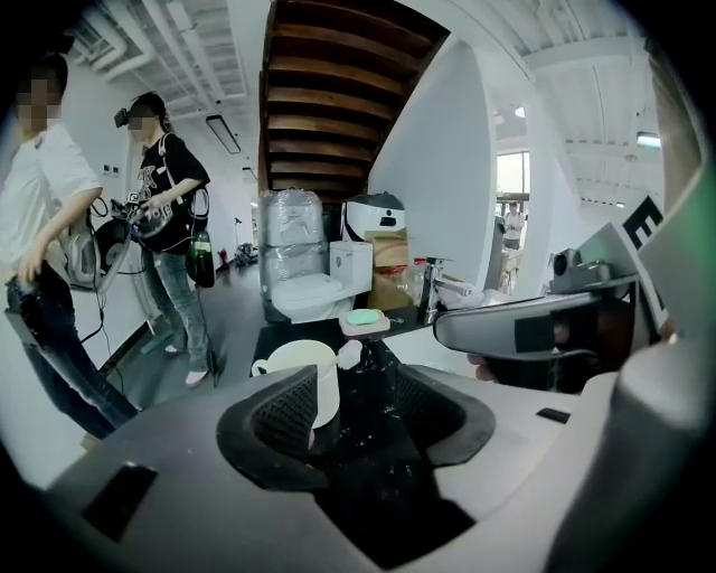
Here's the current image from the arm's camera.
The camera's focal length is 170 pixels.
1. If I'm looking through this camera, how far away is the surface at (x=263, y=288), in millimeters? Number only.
1303
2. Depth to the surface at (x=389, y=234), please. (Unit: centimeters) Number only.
130.5
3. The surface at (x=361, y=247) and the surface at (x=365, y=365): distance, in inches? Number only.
34.4
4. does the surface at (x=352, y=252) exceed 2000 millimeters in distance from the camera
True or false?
false
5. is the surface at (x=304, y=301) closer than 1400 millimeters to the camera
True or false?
true
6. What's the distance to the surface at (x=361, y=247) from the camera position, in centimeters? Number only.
108.6
